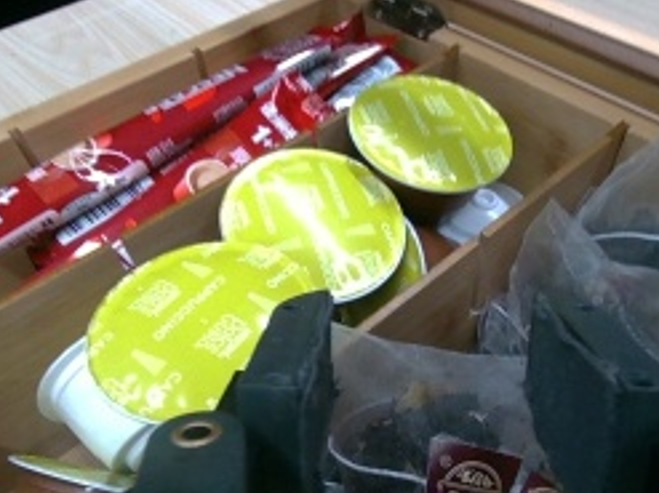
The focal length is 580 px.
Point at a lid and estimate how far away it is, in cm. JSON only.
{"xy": [180, 321], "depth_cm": 13.0}
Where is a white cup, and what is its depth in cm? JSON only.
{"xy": [73, 403], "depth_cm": 15.2}
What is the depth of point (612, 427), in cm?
7.2
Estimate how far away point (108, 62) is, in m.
0.357
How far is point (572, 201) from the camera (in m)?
0.176
